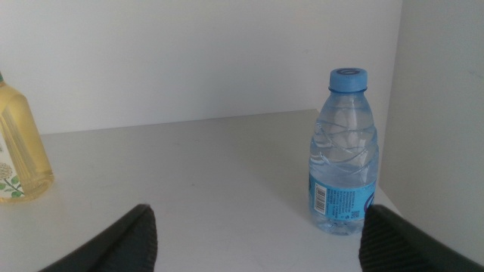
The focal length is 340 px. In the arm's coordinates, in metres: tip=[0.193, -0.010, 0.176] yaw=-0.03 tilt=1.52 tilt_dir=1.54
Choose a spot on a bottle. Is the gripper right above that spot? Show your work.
Bottle: at (343, 159)
Spot straight below the gripper: below the image
Offset right in the image ≈ 0.083 m
Offset up in the image ≈ 0.186 m
Image right, in the arm's axes = (cos(yaw), sin(yaw)) = (cos(-0.03), sin(-0.03)) = (1.000, -0.030)
Image up, in the arm's axes = (-sin(yaw), cos(yaw)) = (0.030, 1.000)
Move = offset right × image right + offset up × image up = 0.083 × (1.000, -0.030) + 0.186 × (0.030, 1.000) = (0.089, 0.184) m
Target = tip + move = (0.193, -0.010) + (0.089, 0.184) = (0.282, 0.174) m
Length of the move = √(0.089² + 0.184²) = 0.204 m
Lined up (within 0.02 m)? 0.204 ≥ 0.02, so no
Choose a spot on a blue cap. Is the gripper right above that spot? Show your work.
Blue cap: at (349, 78)
Spot straight below the gripper: below the image
Offset right in the image ≈ 0.085 m
Offset up in the image ≈ 0.196 m
Image right, in the arm's axes = (cos(yaw), sin(yaw)) = (cos(-0.03), sin(-0.03)) = (1.000, -0.030)
Image up, in the arm's axes = (-sin(yaw), cos(yaw)) = (0.030, 1.000)
Move = offset right × image right + offset up × image up = 0.085 × (1.000, -0.030) + 0.196 × (0.030, 1.000) = (0.091, 0.193) m
Target = tip + move = (0.193, -0.010) + (0.091, 0.193) = (0.284, 0.183) m
Length of the move = √(0.091² + 0.193²) = 0.213 m
Lined up (within 0.02 m)? 0.213 ≥ 0.02, so no
